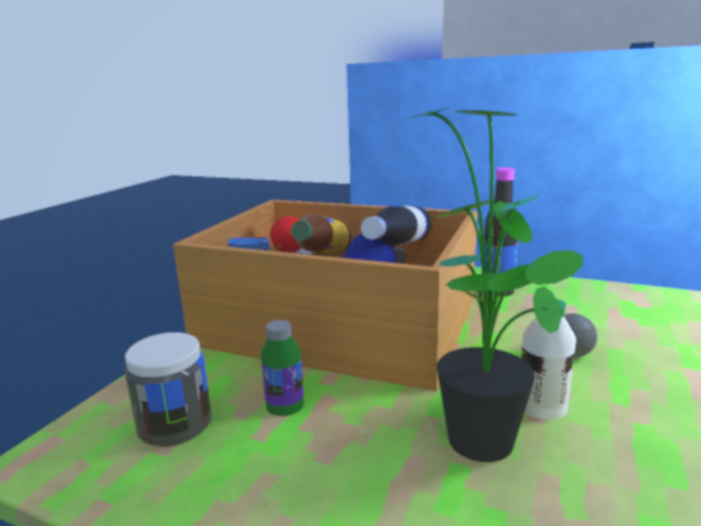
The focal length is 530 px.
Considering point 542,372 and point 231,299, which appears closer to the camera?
point 542,372

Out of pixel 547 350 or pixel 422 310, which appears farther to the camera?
pixel 422 310

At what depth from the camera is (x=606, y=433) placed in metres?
0.61

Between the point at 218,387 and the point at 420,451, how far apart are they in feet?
0.97

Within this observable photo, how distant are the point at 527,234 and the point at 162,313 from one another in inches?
100.49

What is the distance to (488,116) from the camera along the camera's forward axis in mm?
498

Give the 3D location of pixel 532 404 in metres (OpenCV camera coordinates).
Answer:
(0.218, 0.169, 0.643)

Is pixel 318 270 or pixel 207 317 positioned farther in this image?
pixel 207 317

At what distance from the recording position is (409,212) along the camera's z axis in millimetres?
809

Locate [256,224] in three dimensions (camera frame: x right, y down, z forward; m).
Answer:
(-0.176, -0.072, 0.982)

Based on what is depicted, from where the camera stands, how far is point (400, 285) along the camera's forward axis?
67.1 centimetres

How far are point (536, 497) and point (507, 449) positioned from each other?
57mm

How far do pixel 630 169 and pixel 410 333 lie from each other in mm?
793

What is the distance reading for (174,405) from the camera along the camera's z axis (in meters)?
0.59

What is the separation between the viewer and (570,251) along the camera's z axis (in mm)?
485

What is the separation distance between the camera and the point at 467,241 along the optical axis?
0.84 metres

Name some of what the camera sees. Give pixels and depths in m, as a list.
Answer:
- bottle [549,367]: 0.618 m

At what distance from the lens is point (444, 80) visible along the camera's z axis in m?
1.28
